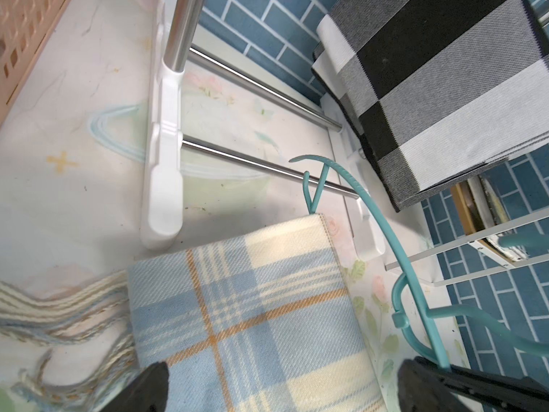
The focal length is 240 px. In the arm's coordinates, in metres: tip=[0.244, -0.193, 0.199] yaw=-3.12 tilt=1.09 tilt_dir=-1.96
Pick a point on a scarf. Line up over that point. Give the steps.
Scarf: at (243, 306)
Going straight down, the gripper lands at: (182, 362)
Gap right in the picture ≈ 0.037 m
Gap up in the picture ≈ 0.039 m
Picture right, in the arm's axes = (cos(yaw), sin(yaw)) = (cos(-3.12), sin(-3.12)) = (-1.000, -0.022)
Picture up, in the arm's axes = (-sin(yaw), cos(yaw)) = (0.022, -1.000)
Move = gap right × picture right + gap up × picture up = 0.037 × (-1.000, -0.022) + 0.039 × (0.022, -1.000) = (-0.036, -0.040) m
Goal = tip + move = (0.244, -0.193) + (-0.036, -0.040) = (0.208, -0.233) m
Length of the move = √((-0.036)² + (-0.040)²) = 0.054 m
Already lined up (within 0.02 m)? 0.054 ≥ 0.02, so no
